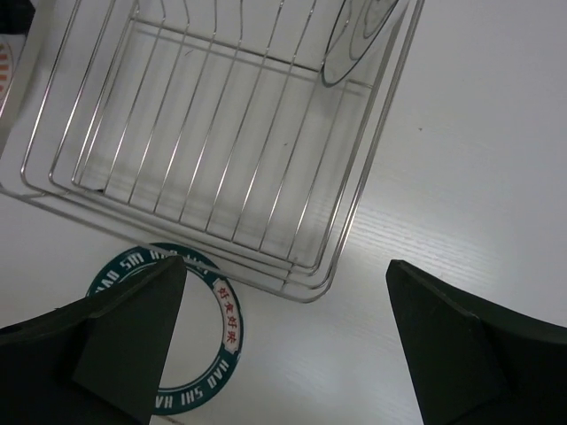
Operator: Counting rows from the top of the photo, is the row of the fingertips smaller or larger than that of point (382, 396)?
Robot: Smaller.
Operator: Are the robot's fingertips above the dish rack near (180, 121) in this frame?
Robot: No.
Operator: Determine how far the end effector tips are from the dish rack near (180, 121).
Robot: Roughly 29.6 centimetres.
